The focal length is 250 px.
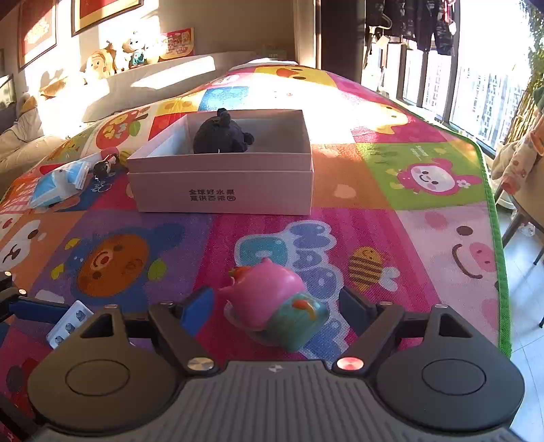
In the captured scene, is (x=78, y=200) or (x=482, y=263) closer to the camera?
(x=482, y=263)

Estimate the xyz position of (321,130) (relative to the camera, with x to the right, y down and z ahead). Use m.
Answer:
(0.084, -0.181, 0.435)

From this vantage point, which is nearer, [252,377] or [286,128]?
[252,377]

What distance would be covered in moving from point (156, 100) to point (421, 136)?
1.437 meters

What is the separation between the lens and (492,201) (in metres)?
0.246

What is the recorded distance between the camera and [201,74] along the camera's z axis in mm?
1210

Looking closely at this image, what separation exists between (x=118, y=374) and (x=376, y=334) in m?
0.073

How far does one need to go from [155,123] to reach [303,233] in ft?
1.342

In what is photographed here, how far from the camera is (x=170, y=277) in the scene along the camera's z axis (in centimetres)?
19.7

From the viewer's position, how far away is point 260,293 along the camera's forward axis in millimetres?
130

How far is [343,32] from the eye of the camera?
963 mm

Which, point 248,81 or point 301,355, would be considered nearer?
point 301,355

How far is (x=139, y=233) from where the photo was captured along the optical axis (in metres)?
0.241

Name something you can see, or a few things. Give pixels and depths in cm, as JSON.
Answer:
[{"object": "pink box", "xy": [221, 183], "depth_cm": 24.0}, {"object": "black plush", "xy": [219, 134], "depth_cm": 30.8}, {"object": "pink toy", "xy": [272, 301], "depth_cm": 12.9}]

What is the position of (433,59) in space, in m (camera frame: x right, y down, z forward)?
(1.985, -2.131, 2.180)

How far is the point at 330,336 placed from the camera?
0.515 feet

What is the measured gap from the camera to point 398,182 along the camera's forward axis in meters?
0.316

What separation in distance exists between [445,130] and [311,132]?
29.3cm
